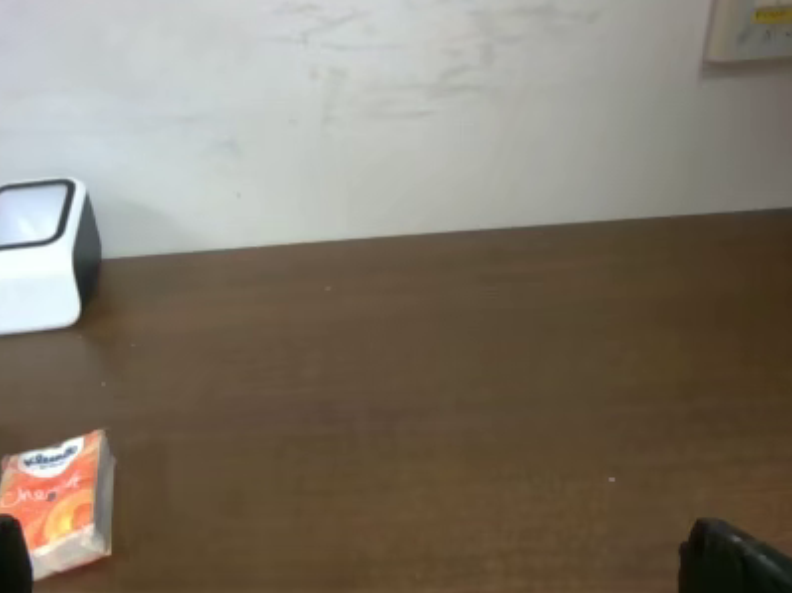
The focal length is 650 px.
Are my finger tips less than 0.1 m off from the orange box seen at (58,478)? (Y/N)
N

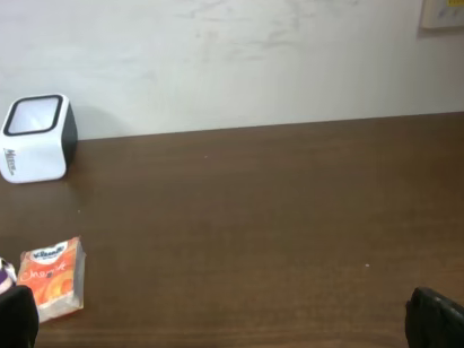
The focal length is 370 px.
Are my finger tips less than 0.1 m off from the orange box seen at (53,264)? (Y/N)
N

